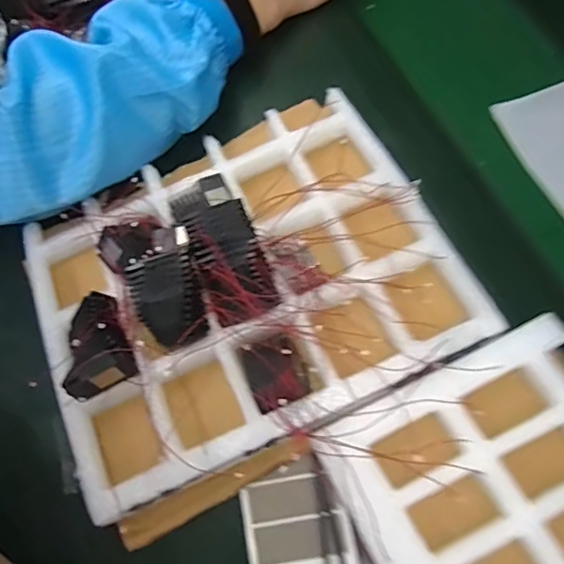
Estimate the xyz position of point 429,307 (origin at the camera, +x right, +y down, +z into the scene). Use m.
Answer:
(0.087, 0.016, 0.302)

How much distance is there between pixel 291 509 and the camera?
10.84 inches

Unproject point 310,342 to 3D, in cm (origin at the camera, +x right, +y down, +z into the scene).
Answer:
(1.5, 3.5, 28.5)

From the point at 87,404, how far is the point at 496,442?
22.8cm

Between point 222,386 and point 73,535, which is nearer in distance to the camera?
point 222,386

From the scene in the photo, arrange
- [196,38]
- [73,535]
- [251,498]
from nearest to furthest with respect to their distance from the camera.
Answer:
[251,498] → [196,38] → [73,535]

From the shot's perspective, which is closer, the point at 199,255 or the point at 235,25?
the point at 199,255

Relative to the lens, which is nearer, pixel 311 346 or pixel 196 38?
pixel 311 346

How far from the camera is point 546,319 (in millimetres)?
286

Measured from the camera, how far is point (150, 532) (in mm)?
273

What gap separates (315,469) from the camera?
0.28 meters

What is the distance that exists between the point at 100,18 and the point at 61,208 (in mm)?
144

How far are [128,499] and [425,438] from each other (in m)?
0.17

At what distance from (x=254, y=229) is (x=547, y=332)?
0.18 metres

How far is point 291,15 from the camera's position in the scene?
1.393 feet

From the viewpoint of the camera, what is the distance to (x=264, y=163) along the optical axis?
34.7cm

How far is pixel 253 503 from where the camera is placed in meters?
0.28

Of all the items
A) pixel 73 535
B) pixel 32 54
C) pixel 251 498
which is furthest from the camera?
pixel 73 535

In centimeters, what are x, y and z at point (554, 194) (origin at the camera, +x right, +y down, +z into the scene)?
(18.9, -6.0, 36.3)

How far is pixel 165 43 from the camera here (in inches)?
13.75

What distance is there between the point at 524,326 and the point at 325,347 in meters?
0.11

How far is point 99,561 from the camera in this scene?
1.309 ft

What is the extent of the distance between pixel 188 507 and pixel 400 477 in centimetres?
12.2
